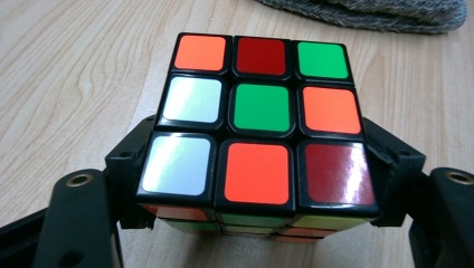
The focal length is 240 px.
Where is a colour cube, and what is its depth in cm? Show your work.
Location: (257, 170)
Opposite edges: (154, 129), (364, 146)
Size in the image = sqrt((364 - 154)**2 + (146 - 129)**2) = 211 px
True size ~ 5.9 cm
Depth = focal length * true size / size in the image = 240 * 5.9 / 211 = 6.7 cm
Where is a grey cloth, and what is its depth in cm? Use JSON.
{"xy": [401, 16], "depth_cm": 16.1}
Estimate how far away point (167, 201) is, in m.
0.060
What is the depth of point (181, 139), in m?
0.068
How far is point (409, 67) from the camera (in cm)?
15.2
